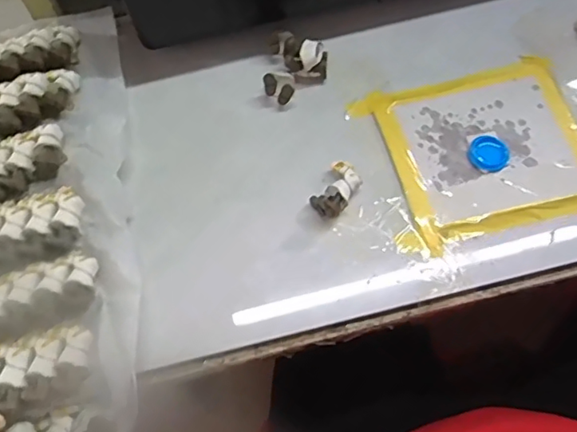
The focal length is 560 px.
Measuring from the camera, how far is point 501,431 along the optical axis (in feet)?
1.407

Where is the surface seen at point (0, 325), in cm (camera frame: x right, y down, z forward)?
(-17.9, 6.8, 34.6)

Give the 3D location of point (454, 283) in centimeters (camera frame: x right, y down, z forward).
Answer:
(11.7, 4.8, 39.9)

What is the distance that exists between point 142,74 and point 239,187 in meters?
0.127

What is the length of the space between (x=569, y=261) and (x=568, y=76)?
161 mm

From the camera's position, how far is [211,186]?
0.430 meters

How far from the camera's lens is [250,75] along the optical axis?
0.467 m

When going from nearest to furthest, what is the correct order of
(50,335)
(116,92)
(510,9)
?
(50,335), (116,92), (510,9)

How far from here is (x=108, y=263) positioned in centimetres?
37.2

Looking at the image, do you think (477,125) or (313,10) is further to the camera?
(313,10)

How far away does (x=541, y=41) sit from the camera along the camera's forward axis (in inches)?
19.14

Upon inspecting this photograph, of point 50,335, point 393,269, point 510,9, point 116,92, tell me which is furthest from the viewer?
point 510,9

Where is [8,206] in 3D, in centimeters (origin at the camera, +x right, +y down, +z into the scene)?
(-19.2, -0.7, 38.1)

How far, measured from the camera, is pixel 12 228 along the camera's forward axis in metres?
0.369

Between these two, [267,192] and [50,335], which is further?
[267,192]

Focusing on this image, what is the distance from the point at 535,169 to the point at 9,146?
1.274 feet

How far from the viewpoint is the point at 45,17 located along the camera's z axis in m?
0.457

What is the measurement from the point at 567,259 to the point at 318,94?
0.747ft

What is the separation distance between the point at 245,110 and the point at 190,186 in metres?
0.082

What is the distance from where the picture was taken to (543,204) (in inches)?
16.61

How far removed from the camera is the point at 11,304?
0.347m

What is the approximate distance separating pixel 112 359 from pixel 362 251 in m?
0.187
